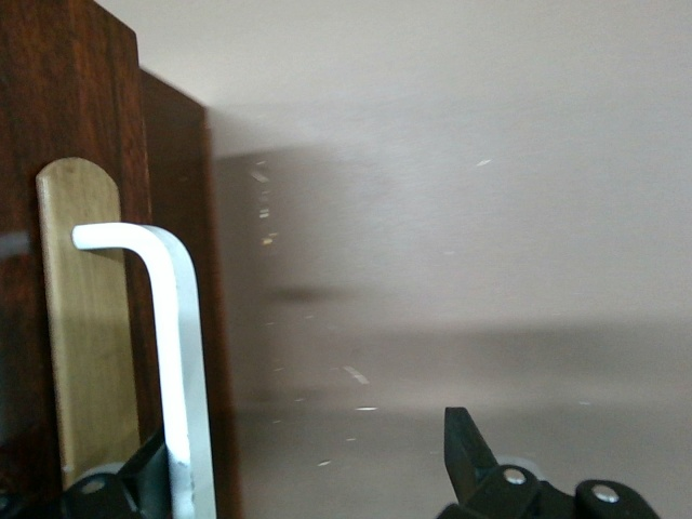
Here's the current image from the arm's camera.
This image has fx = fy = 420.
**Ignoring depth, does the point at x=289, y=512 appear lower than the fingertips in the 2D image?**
Yes.

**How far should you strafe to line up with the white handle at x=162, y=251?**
Looks like 4.4 cm to the left.

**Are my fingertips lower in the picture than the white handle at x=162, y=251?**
Yes.

